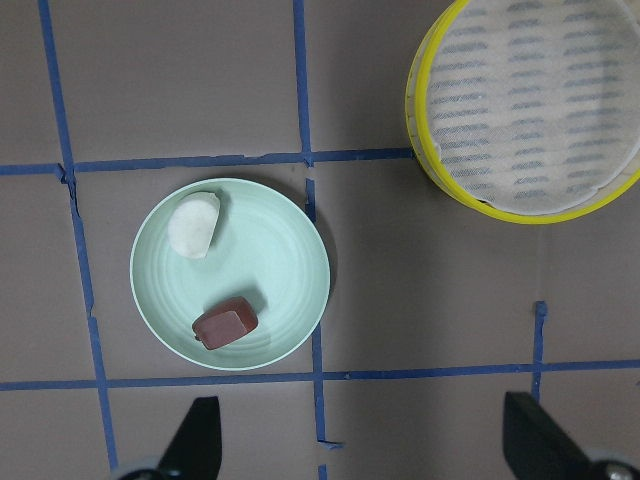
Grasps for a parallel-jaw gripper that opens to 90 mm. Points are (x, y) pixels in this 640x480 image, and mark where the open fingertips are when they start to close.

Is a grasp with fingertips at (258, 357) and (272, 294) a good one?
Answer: No

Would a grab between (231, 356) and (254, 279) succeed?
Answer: Yes

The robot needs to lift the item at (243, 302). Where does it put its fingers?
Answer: [[215, 294], [243, 339]]

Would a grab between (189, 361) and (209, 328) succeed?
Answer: No

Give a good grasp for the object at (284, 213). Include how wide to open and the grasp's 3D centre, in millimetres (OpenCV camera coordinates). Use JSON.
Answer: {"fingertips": [[142, 209], [216, 261]], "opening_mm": 89, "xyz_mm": [-145, -6, 470]}

